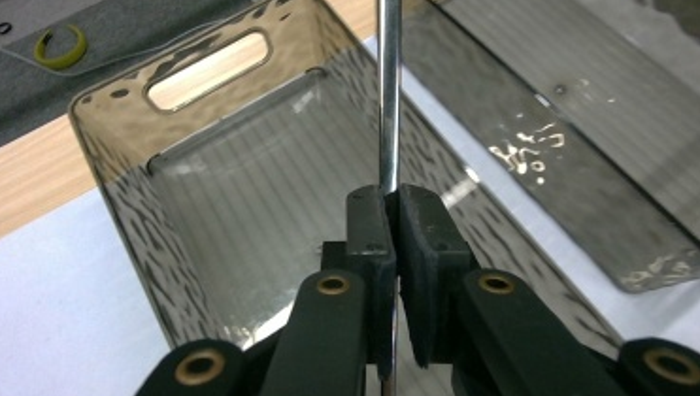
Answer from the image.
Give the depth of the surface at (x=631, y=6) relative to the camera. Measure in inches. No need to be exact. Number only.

11

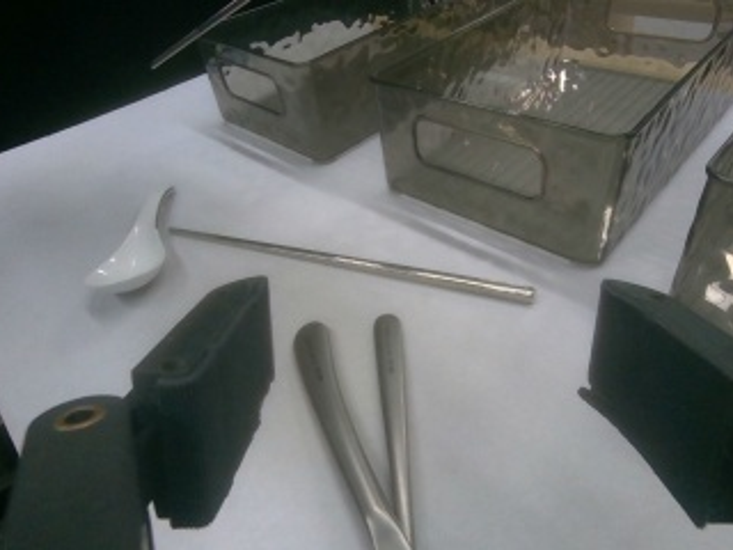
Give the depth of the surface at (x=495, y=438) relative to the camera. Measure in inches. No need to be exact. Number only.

8

